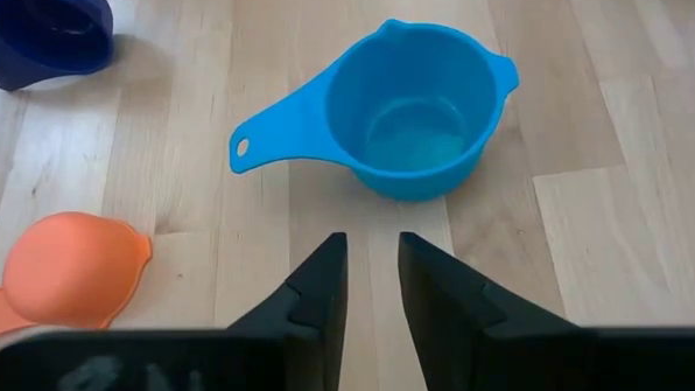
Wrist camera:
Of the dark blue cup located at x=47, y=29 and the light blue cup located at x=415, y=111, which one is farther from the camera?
The dark blue cup.
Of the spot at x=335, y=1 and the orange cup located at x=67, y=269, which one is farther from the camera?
The spot at x=335, y=1.
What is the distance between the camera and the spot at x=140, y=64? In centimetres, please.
~30.0 cm.
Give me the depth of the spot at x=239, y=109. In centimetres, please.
~26.3 cm.
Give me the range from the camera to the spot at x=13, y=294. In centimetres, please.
~19.8 cm.
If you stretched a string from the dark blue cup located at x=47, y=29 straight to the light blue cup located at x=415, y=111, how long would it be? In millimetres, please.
~307 mm.
